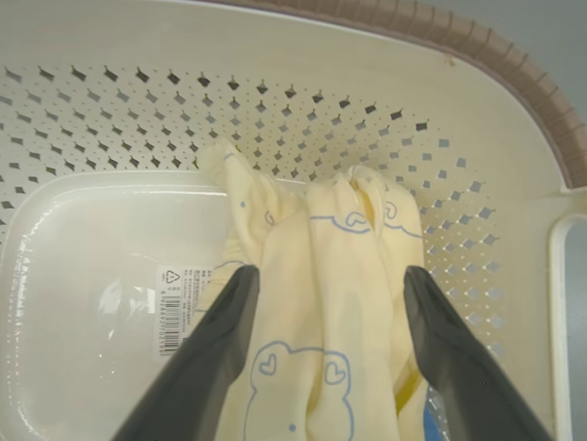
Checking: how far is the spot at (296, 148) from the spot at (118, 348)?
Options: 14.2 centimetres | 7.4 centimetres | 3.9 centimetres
14.2 centimetres
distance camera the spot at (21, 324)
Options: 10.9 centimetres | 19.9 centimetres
19.9 centimetres
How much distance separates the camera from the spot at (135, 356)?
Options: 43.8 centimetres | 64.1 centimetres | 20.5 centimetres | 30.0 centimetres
20.5 centimetres
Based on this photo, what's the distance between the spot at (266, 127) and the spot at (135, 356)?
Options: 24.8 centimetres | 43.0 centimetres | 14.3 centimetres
14.3 centimetres
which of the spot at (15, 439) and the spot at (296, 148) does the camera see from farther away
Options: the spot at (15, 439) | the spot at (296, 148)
the spot at (15, 439)
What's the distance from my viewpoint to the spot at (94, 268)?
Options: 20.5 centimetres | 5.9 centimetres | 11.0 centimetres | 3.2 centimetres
20.5 centimetres
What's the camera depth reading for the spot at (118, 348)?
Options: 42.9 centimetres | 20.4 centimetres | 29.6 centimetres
20.4 centimetres
